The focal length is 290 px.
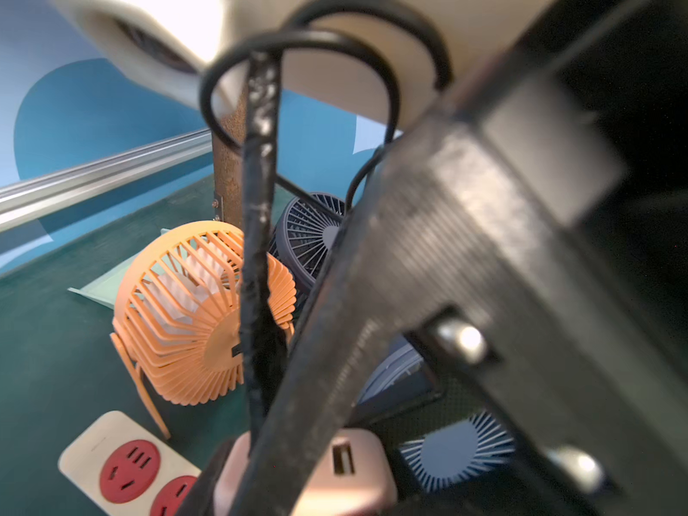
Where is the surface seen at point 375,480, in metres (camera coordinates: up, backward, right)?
(-0.044, -0.061, 0.006)

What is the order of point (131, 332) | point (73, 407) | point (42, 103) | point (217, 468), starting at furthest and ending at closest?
point (42, 103)
point (73, 407)
point (131, 332)
point (217, 468)

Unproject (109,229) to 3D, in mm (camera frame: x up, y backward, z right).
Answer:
(35, -351, -311)

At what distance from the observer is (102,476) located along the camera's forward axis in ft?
0.580

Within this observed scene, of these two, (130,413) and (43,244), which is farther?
(43,244)

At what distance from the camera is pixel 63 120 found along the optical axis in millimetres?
312

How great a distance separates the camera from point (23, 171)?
290mm

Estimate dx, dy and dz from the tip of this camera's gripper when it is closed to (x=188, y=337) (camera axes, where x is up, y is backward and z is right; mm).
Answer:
(6, -78, -88)

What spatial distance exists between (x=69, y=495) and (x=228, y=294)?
0.545 ft

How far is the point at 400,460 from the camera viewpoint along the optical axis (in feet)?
0.238

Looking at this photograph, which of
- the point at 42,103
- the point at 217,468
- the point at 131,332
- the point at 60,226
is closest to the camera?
the point at 217,468

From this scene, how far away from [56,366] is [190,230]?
7.33 inches

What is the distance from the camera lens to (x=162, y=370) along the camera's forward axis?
0.548 ft

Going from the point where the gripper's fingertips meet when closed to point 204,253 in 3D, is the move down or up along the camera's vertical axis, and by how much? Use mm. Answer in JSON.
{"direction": "up", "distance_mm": 56}

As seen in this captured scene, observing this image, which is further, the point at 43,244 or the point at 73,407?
the point at 43,244

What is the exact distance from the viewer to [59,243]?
0.323 m

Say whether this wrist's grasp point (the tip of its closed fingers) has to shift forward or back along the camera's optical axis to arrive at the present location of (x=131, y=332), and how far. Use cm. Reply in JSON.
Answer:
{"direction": "forward", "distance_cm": 7.5}

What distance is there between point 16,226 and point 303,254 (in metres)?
0.349

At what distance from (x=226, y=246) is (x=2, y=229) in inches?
11.29

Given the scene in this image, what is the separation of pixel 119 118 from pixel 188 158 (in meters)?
0.099

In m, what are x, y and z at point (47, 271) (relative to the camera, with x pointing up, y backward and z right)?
(-0.014, -0.285, -0.329)

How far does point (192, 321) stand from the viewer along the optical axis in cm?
17.2

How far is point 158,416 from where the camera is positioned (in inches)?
7.95

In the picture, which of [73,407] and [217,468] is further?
[73,407]

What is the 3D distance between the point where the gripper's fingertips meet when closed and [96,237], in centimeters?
39.9

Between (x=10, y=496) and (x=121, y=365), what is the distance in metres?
0.095

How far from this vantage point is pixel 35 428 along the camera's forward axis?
0.188 metres
